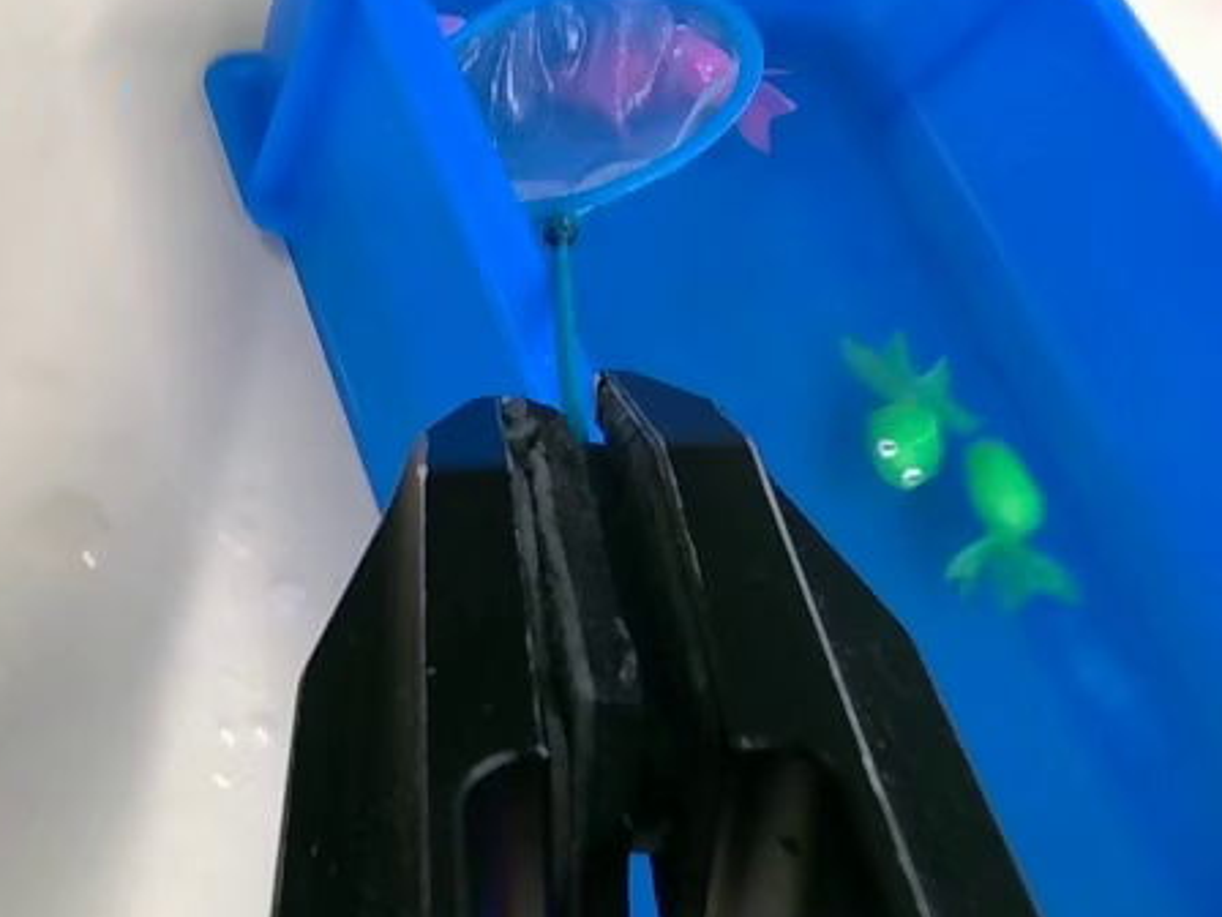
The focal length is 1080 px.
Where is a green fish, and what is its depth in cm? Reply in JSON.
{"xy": [1005, 492], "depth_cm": 25.9}
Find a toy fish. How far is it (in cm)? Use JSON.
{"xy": [906, 432], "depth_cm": 25.5}
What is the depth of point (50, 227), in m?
0.225
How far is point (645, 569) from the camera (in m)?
0.069
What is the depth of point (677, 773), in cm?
6.2
